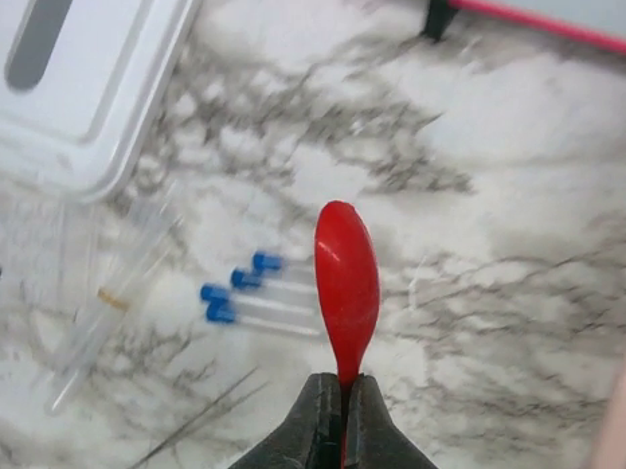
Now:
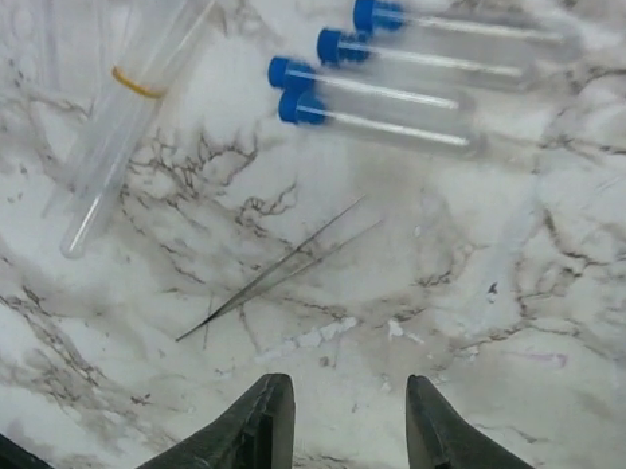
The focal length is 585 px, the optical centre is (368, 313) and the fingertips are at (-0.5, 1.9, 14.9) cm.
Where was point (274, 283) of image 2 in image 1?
[197, 427]
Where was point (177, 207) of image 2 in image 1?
[131, 378]
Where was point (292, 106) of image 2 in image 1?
[215, 312]
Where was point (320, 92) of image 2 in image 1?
[232, 304]
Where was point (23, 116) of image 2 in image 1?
[22, 319]
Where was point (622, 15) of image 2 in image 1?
[398, 264]
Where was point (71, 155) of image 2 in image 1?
[58, 345]
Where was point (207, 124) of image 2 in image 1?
[157, 323]
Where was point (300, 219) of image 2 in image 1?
[217, 383]
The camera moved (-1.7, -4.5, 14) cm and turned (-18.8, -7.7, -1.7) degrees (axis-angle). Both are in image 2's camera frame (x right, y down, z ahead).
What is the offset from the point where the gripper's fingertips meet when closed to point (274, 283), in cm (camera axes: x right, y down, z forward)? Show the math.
In image 1: (197, 427)
Lens distortion: small
Without the rotation = (197, 427) rotated by (18.8, 7.7, 1.7) degrees = (281, 229)
Disparity in y = 229 - 283 = -54 px
Pixels from centre = 229 - 313 = -84 px
Depth = (focal length · move down - pixels from centre · move ahead) / disparity = (585 · (-4.5) - (-84) · 14) / (-54) = (-2632.5 - (-1176)) / (-54) = -1456.5 / (-54) = 27.0 cm
Right of the camera = (x - centre x) · depth / focal length = (274 - 368) · 27.0 / 585 = -4.3 cm
Down from the camera = (y - centre y) · depth / focal length = (283 - 313) · 27.0 / 585 = -1.4 cm
From the fingertips = (right, down, depth) - fingertips = (-4.3, -1.4, 27.0) - (-0.5, 1.9, 14.9) = (-3.8, -3.3, 12.1) cm
Would the fingertips close on that exact spot? no
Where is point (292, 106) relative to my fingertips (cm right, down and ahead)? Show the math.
In image 1: (215, 312)
Lens distortion: small
Without the rotation = (215, 312) rotated by (18.8, 7.7, 1.7) degrees = (294, 112)
Disparity in y = 112 - 106 = 6 px, too small to triangulate
Depth ≈ 23.8 cm
Right of the camera = (x - centre x) · depth / focal length = (292 - 368) · 23.8 / 585 = -3.1 cm
Down from the camera = (y - centre y) · depth / focal length = (106 - 313) · 23.8 / 585 = -8.4 cm
From the fingertips = (right, down, depth) - fingertips = (-3.1, -8.4, 23.8) - (-0.5, 1.9, 14.9) = (-2.6, -10.3, 8.9) cm
Would the fingertips close on that exact spot? no
